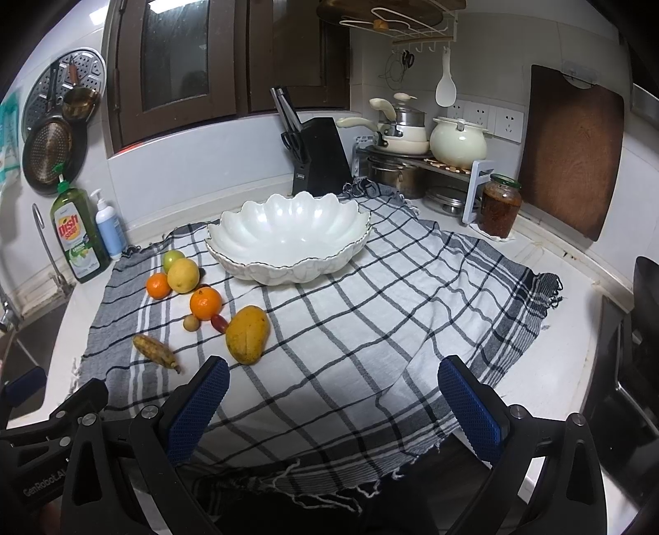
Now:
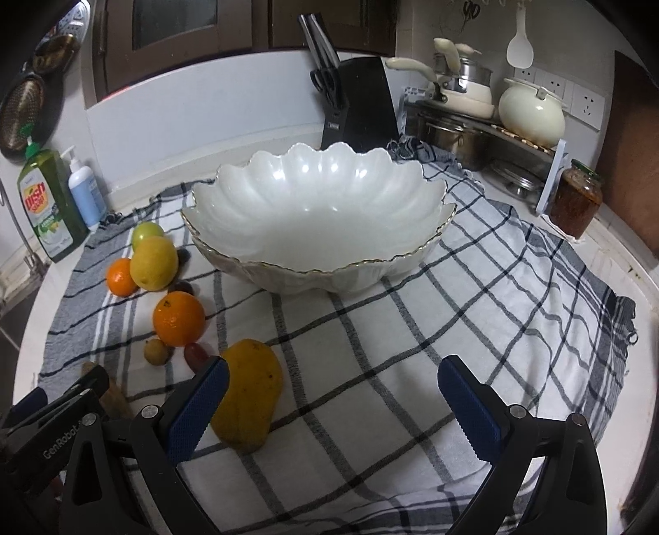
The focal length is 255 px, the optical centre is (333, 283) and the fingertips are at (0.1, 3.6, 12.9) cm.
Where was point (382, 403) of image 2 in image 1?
[326, 337]
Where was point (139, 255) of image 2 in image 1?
[176, 268]
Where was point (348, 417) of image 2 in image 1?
[306, 345]
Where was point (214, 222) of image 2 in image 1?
[223, 249]
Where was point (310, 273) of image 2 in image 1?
[282, 267]
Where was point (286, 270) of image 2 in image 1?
[270, 266]
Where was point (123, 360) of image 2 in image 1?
[164, 333]
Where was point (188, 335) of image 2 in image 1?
[214, 311]
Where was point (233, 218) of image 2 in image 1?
[234, 247]
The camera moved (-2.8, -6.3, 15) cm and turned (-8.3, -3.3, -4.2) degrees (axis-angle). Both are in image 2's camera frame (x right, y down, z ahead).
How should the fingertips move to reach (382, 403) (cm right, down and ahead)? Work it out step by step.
Same point in image 1: (326, 337)
Lens distortion: too large to triangulate
Depth: about 16.1 cm
Right of the camera: about 3.5 cm
Down from the camera: about 8.4 cm
Offset = (right, down, depth) - fingertips = (3.5, 8.4, 16.1) - (0.1, 3.6, 12.9) = (3.4, 4.8, 3.2) cm
Between the fingers? no
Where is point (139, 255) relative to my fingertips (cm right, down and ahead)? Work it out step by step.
Same point in image 1: (176, 268)
Lens distortion: too large to triangulate
Depth: about 20.2 cm
Right of the camera: about -19.6 cm
Down from the camera: about -2.8 cm
Offset = (right, down, depth) - fingertips = (-19.6, -2.8, 20.2) - (0.1, 3.6, 12.9) = (-19.7, -6.4, 7.3) cm
Between the fingers? no
